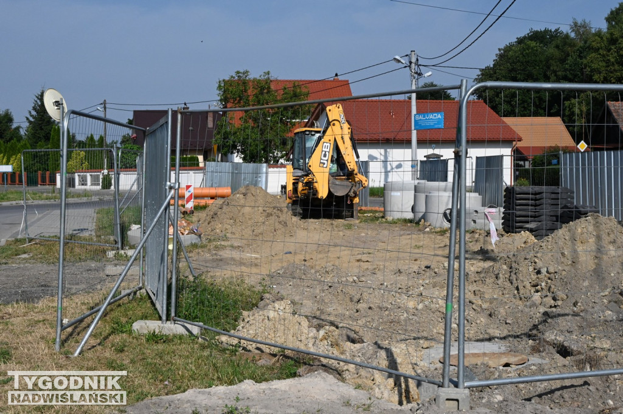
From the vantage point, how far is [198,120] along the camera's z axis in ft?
21.4

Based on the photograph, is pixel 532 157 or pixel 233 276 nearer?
pixel 532 157

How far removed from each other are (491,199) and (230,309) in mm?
12784

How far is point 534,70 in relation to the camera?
33625 mm

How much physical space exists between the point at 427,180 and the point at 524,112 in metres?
2.45

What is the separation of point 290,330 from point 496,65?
43.8 meters

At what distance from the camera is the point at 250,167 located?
739 centimetres

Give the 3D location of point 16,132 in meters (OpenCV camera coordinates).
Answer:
(-38.63, -9.71, 74.50)

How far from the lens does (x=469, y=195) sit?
19.5 feet

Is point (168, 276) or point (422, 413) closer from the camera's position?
point (422, 413)

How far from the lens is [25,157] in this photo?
42.2 feet

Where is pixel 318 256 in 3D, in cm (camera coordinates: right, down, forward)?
(14, 98, 1114)

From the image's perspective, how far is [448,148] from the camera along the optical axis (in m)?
5.76

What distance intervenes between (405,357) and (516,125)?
207cm

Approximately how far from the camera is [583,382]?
427cm

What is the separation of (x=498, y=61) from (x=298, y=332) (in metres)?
49.2

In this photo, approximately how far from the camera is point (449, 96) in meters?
6.13

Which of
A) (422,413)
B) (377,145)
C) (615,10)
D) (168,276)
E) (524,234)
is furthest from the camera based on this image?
(615,10)

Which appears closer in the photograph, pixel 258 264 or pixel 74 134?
pixel 74 134

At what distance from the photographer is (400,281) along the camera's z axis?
846 cm

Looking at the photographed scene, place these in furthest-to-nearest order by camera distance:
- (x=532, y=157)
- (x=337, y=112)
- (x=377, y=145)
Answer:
(x=337, y=112) → (x=377, y=145) → (x=532, y=157)

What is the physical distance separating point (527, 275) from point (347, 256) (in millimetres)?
4082

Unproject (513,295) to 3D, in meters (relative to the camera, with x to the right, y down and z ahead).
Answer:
(2.61, 1.14, 7.37)
